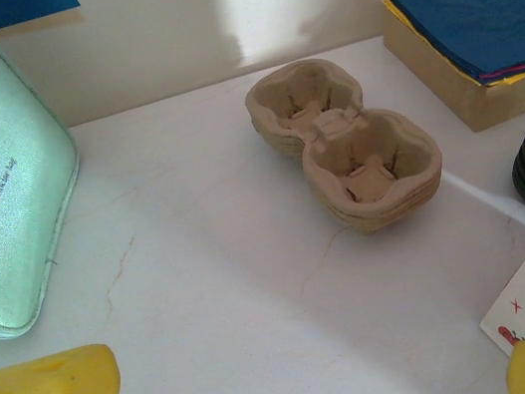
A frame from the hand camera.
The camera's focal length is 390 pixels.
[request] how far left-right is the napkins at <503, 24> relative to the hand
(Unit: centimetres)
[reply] For the napkins at <503, 24>: 20.7 cm right.
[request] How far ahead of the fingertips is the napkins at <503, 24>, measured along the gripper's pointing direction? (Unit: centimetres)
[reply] Something like 39.1 cm.
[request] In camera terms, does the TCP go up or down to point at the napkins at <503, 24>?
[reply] It's up.
